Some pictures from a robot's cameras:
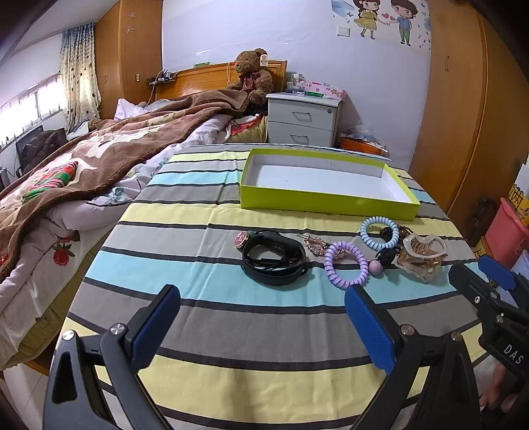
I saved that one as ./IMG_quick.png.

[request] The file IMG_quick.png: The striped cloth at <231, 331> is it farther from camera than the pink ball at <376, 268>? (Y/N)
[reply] N
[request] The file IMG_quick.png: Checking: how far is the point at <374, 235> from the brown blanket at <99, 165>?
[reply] Around 841 millimetres.
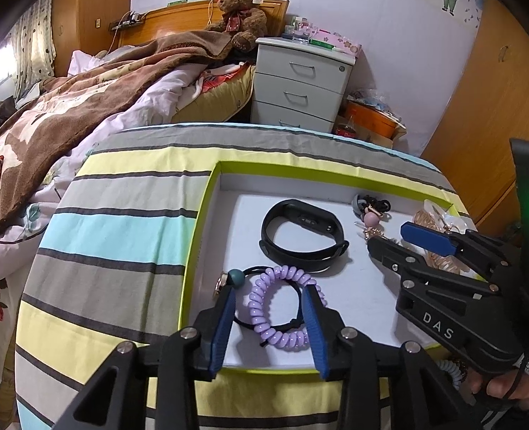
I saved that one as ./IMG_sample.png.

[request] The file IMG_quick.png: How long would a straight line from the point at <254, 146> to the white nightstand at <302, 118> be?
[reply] roughly 699 millimetres
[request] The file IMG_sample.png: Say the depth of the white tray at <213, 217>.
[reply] Roughly 170 millimetres from the viewpoint.
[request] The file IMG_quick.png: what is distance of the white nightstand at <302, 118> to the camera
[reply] 983 millimetres, roughly.
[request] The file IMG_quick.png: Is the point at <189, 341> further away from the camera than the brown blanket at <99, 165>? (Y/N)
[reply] N
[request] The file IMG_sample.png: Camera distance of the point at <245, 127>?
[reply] That's 278 millimetres.
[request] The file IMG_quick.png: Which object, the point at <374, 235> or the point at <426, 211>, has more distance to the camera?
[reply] Probably the point at <426, 211>.
